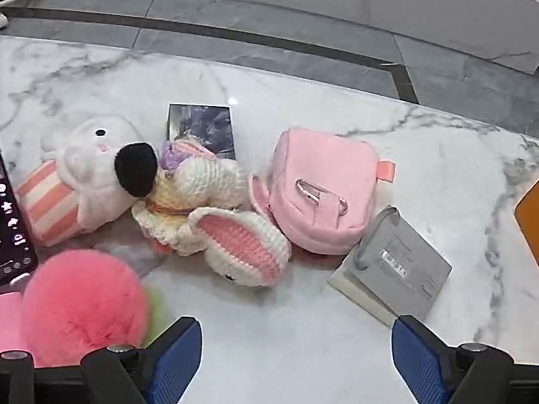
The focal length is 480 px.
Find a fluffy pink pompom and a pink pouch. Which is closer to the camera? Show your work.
Fluffy pink pompom: at (83, 300), depth ≈ 25.4 cm
Pink pouch: at (324, 175), depth ≈ 39.6 cm
Comparison: 25.4 < 39.6
Closer to the camera: fluffy pink pompom
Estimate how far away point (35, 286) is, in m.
0.255
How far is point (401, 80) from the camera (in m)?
1.374
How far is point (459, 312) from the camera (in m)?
0.399
